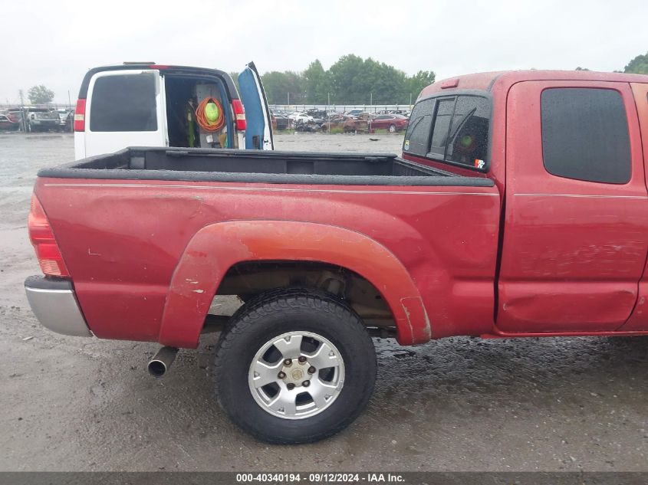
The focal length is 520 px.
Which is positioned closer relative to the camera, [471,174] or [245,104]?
[471,174]

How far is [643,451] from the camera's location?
8.91 feet

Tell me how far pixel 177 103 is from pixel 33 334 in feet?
13.7

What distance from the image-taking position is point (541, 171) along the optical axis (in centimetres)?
270

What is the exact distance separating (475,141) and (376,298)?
107cm

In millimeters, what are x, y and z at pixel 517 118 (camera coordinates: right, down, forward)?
(1017, -654, 2715)

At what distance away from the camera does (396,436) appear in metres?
2.87

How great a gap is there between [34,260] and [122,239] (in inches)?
162

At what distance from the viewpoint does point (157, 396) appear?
3.25 m

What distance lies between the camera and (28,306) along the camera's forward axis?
15.0 ft

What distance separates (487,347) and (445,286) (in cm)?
150

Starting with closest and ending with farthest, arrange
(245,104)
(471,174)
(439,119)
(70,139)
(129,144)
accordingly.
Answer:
(471,174), (439,119), (129,144), (245,104), (70,139)

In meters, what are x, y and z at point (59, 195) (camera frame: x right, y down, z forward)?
(-1.27, -0.22, 2.48)

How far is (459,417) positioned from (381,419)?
1.52 ft

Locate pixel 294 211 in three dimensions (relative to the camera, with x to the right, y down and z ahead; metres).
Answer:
(-0.15, -0.15, 2.53)

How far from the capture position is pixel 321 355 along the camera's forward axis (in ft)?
8.79

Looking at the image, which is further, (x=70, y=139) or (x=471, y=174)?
(x=70, y=139)

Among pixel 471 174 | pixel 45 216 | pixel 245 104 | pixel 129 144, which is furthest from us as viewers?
pixel 245 104

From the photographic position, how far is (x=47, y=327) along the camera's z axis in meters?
2.67

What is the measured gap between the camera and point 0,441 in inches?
109

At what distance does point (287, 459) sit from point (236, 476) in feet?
0.91

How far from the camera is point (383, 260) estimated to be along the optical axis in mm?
2578

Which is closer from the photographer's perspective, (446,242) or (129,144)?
(446,242)
